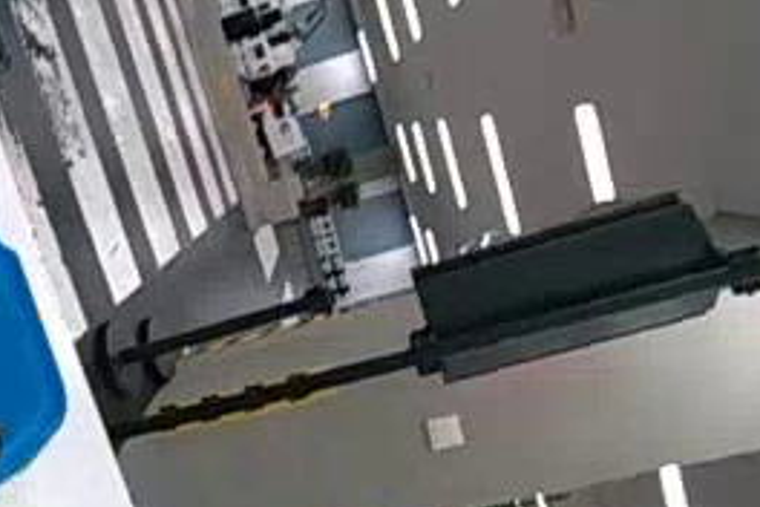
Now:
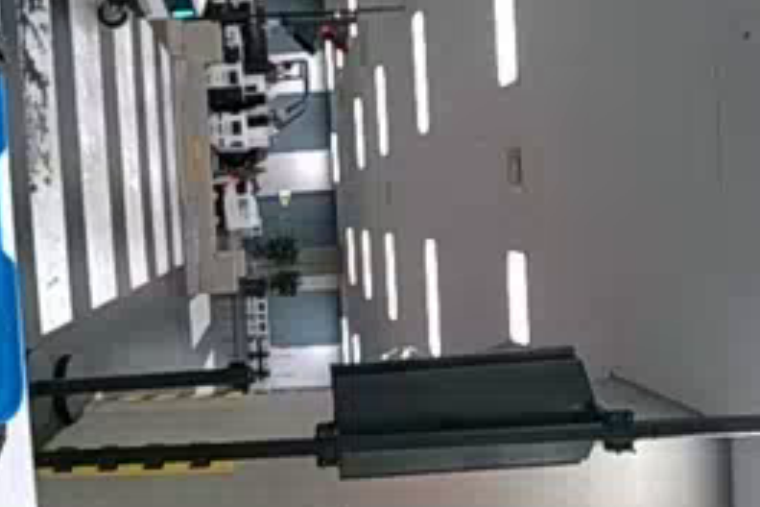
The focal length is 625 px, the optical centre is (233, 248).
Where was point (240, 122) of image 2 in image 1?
[261, 45]
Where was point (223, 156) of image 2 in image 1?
[253, 85]
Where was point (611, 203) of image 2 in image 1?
[685, 23]
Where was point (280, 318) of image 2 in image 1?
[348, 232]
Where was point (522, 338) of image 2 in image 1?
[607, 194]
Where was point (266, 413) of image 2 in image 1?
[355, 332]
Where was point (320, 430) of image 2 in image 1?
[415, 339]
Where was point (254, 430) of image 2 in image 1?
[347, 351]
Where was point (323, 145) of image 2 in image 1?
[352, 46]
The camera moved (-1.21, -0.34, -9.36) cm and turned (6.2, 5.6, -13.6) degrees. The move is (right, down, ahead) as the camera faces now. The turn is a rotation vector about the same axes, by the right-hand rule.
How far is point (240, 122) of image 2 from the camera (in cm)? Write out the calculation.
Match in image 1: (261, 45)
Lens distortion: small
Without the rotation = (261, 45) rotated by (-6.2, -5.6, 13.6) degrees = (238, 122)
Shift in x = 238 - 240 = -2 px, too small to triangulate
Estimated depth ≈ 955.4 cm
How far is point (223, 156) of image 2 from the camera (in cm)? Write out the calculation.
Match in image 1: (253, 85)
Lens distortion: small
Without the rotation = (253, 85) rotated by (-6.2, -5.6, 13.6) degrees = (222, 157)
Shift in x = 222 - 223 = -1 px, too small to triangulate
Estimated depth ≈ 1003.5 cm
